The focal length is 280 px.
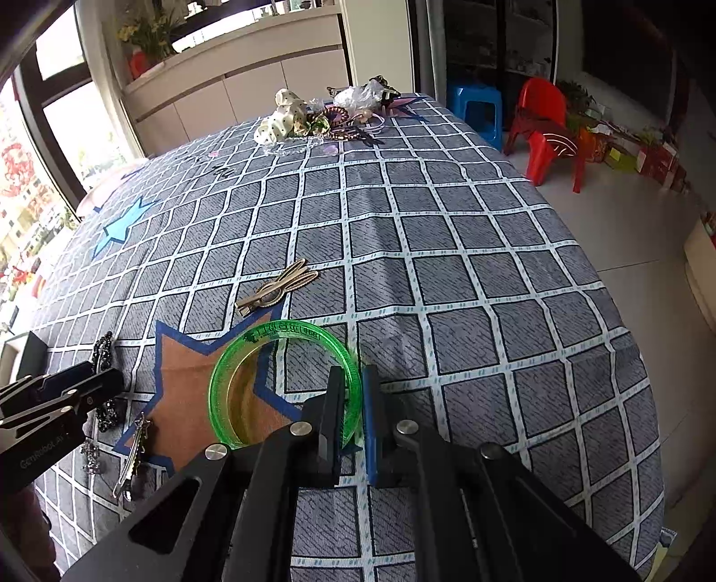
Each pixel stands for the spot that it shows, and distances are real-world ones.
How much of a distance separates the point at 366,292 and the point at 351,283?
0.012 metres

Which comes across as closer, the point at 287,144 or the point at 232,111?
the point at 287,144

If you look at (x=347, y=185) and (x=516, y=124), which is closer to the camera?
(x=347, y=185)

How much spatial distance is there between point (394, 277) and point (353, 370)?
0.068 m

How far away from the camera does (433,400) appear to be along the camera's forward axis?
4.77 inches

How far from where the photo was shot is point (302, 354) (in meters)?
0.143

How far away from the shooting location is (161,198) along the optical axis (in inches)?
11.62

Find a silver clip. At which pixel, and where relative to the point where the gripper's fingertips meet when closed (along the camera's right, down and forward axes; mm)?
(134, 452), offset (-132, 53, -19)

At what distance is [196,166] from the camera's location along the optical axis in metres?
0.331

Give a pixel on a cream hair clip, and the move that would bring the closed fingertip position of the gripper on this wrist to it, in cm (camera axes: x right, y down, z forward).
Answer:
(278, 287), offset (-4.7, -4.8, 4.0)

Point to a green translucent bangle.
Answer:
(251, 363)

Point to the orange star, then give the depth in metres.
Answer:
[188,394], 0.137 metres

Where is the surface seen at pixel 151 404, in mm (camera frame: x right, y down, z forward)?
(-128, 63, 135)

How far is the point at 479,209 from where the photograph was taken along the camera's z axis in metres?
0.198

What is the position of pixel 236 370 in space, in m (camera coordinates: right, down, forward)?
(-0.064, 0.036, 0.142)

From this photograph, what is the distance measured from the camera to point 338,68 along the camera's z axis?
91.2 cm

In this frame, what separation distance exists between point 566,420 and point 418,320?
0.334 feet

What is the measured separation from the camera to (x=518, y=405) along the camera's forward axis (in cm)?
11.2

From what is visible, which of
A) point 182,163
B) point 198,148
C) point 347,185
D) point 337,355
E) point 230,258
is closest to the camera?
point 337,355

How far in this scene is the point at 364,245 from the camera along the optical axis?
0.183 metres

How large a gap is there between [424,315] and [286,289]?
0.085m
